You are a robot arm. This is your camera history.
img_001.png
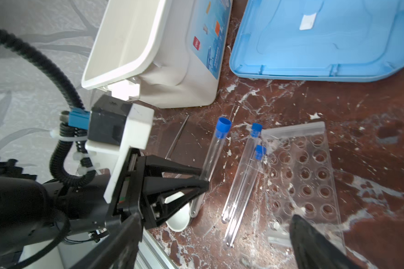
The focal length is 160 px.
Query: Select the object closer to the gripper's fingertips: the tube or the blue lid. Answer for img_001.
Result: blue lid
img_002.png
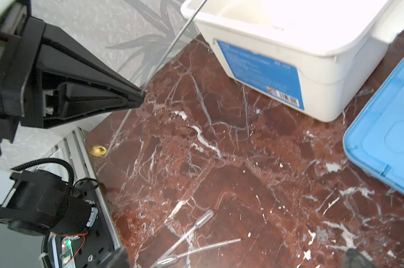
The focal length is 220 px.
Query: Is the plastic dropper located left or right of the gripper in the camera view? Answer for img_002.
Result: left
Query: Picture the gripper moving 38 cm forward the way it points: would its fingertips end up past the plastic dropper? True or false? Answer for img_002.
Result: True.
